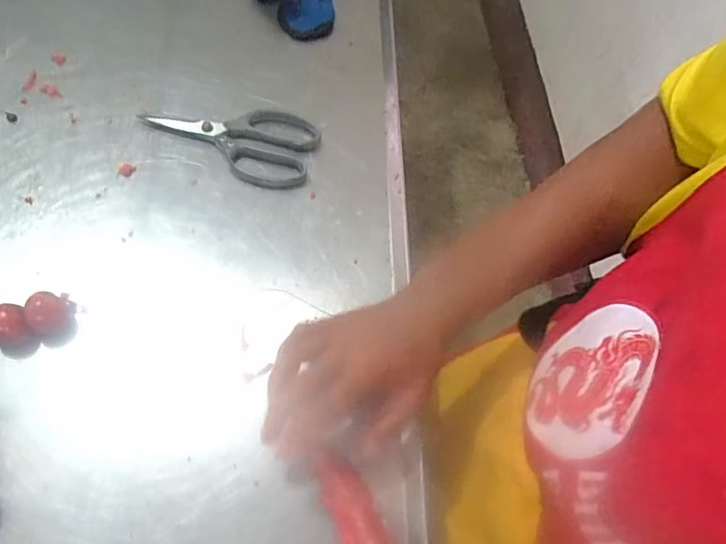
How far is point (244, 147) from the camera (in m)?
0.566
